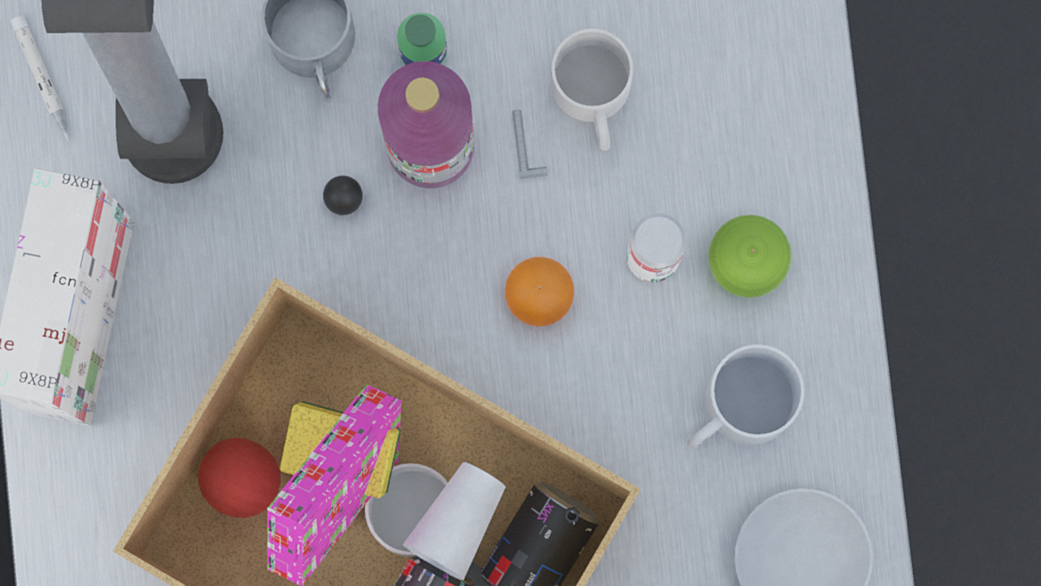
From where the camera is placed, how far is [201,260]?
3.494 metres

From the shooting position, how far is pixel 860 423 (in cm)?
347.7

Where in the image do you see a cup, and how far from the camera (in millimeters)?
(456, 521), 3297 millimeters

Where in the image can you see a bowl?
(803, 543)

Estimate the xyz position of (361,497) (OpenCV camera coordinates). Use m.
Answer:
(-0.151, 0.195, 3.339)

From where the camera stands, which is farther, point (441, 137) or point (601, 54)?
point (601, 54)

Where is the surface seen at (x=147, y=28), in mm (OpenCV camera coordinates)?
(-306, -216, 2873)

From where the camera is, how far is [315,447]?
10.985ft

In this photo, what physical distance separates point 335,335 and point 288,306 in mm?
55

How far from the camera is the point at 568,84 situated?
350.9 centimetres

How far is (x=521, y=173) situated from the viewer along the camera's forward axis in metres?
3.495

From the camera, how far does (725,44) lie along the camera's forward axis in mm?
3518

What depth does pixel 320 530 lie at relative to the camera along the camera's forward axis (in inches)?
128.75

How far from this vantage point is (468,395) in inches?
130.28

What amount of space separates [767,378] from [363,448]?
44.0 cm

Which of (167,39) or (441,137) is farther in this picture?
(167,39)

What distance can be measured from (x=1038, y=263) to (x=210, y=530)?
4.330 feet

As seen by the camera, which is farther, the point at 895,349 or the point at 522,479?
the point at 895,349

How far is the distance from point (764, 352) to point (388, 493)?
0.396m
